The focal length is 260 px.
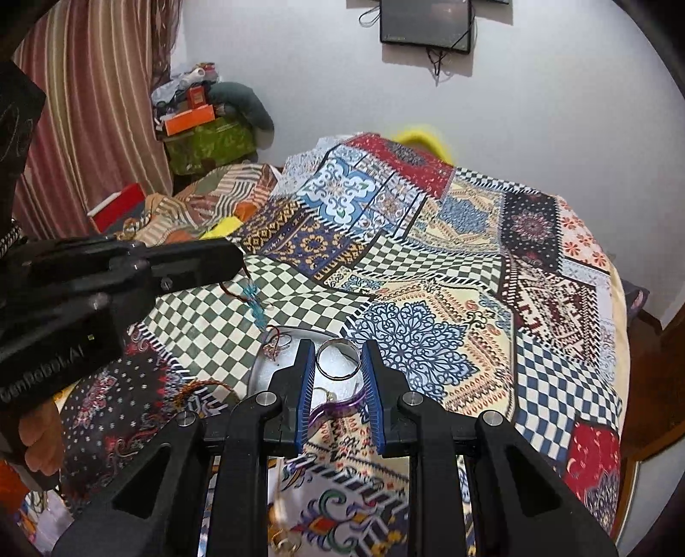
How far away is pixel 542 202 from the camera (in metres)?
0.459

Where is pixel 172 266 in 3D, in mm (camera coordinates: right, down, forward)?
(-63, -7, 89)

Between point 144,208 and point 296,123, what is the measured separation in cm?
99.2

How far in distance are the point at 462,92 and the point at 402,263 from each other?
41.28 inches

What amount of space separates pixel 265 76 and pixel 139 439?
1723 millimetres

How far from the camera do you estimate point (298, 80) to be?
113.8 centimetres

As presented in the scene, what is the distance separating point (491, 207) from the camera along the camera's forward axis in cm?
51.3

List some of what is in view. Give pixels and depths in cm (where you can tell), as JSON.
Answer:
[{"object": "ring", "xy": [338, 357]}, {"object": "dish", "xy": [261, 377], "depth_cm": 20.9}]

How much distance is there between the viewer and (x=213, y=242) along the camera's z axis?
0.353 feet

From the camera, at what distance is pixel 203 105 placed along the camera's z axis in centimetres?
105.2

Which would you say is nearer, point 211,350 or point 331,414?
point 331,414

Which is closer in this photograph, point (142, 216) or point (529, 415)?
point (529, 415)

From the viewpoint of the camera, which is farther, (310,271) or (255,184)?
(255,184)

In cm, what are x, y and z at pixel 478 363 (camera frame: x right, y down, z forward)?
(12.8, 7.1, 20.2)

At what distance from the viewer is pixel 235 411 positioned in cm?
7.1

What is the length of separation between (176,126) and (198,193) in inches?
22.40

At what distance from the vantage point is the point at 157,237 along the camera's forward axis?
676 mm

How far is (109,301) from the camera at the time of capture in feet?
0.173
